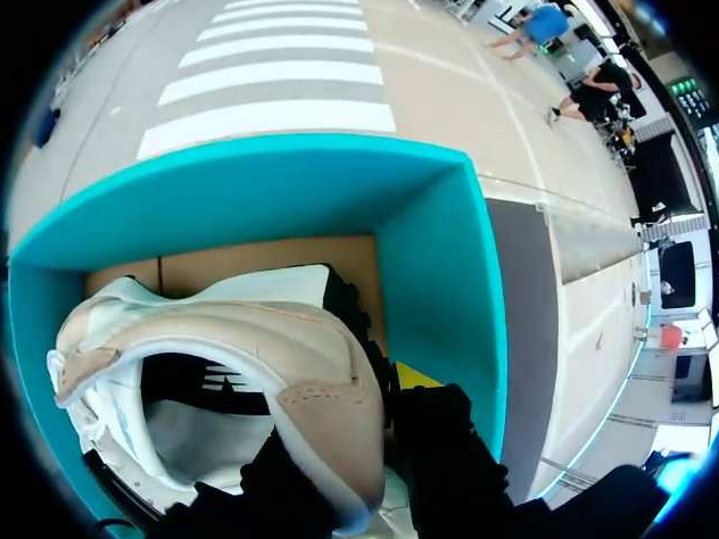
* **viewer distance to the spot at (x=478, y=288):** 0.10 m
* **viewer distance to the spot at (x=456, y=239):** 0.11 m
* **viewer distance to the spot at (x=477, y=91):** 1.42 m
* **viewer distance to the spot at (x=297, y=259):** 0.20 m
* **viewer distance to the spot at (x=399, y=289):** 0.18 m
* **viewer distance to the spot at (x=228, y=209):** 0.11 m
